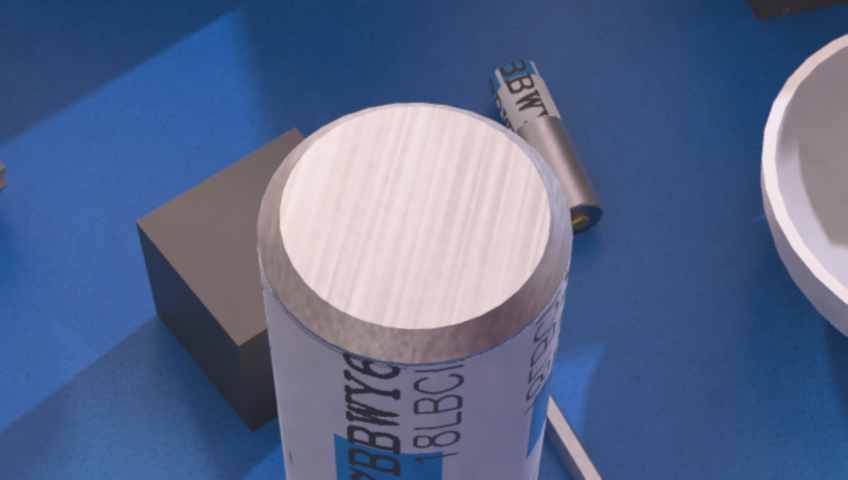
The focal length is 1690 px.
Tell me the distance from the camera to the surface at 205,166. Report lengths in meters. Answer in a sentence. -> The depth is 0.452 m.
Along the viewing direction, how far away is the surface at 145,242? Report lengths in meters. Answer in a sentence. -> Its depth is about 0.395 m.
Depth comparison between the surface at 786,89 and the surface at 303,14: which is farther? Answer in a sentence. -> The more distant is the surface at 303,14.
Let me know the depth of the battery at 547,135. Report lengths in meters. Tell me briefly. -> 0.442 m.
